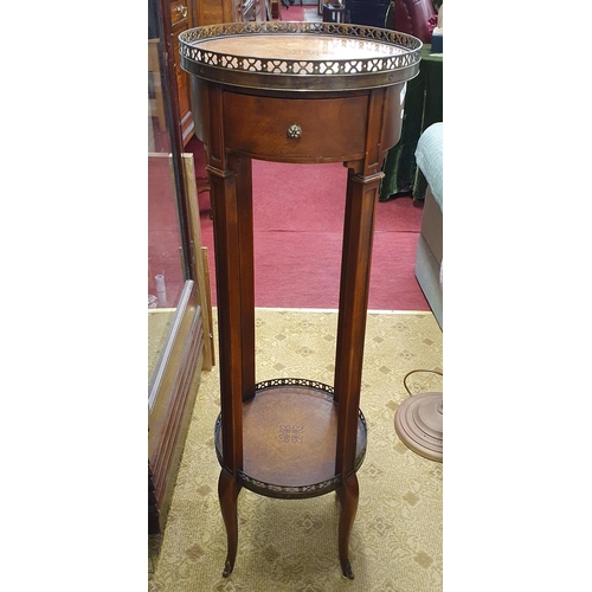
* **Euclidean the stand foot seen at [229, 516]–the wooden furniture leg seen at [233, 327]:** 0.35 meters
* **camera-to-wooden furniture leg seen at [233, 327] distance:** 1.38 meters
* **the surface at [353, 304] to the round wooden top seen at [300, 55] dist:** 0.37 meters
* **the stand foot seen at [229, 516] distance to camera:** 1.52 meters
